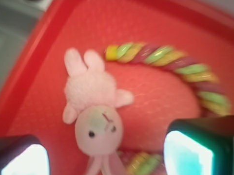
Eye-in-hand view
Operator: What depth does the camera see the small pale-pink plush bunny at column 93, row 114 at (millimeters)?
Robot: It's about 101 mm away.
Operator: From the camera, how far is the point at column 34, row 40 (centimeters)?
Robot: That's 13.8 cm.
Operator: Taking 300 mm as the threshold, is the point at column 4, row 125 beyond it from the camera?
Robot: No.
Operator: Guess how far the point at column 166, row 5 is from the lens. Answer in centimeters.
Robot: I'd say 15.1 cm.
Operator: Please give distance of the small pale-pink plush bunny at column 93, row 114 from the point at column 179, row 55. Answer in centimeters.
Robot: I get 8.3 cm.
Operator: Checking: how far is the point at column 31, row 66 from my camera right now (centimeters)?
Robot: Roughly 14.0 cm from the viewpoint.
